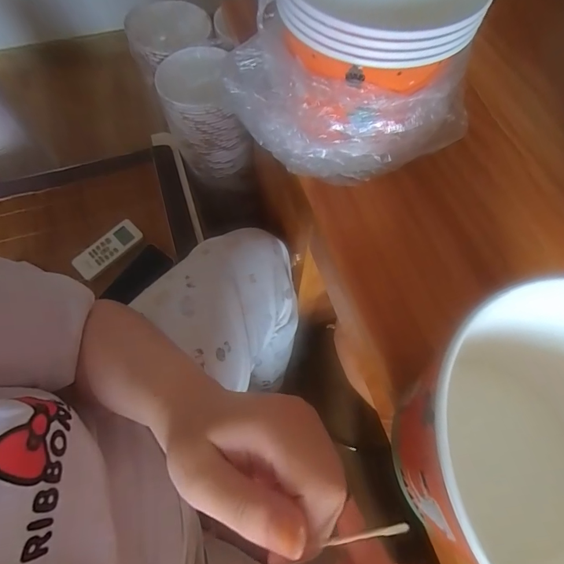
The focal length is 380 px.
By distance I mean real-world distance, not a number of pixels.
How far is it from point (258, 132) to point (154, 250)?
44.5 centimetres

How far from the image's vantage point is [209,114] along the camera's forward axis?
675 mm

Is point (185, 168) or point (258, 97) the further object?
point (185, 168)

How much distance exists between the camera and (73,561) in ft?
0.874

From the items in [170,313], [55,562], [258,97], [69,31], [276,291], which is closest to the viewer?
[55,562]

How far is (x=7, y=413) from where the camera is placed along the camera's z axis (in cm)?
24.0

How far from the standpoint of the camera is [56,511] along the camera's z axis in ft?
0.866

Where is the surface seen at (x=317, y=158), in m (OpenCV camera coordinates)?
(0.033, -0.118, 0.346)

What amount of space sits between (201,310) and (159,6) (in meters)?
0.685

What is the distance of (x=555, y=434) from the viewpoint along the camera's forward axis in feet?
0.875

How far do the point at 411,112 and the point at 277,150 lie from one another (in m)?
0.123

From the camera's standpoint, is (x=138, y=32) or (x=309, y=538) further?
(x=138, y=32)

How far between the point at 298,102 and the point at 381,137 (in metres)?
0.080

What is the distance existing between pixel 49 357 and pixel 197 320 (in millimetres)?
247

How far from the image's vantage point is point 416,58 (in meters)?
0.262

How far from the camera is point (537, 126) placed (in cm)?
42.3

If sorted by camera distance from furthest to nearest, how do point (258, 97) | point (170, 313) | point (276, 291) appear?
point (276, 291) > point (170, 313) > point (258, 97)

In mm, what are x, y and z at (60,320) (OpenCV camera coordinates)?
(-195, 32, 333)

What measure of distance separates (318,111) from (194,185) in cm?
66.0

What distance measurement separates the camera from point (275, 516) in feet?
0.539

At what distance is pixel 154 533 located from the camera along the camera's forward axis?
0.357m

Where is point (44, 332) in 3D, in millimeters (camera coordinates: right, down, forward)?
(-195, 40, 312)

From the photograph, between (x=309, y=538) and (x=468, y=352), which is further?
(x=468, y=352)
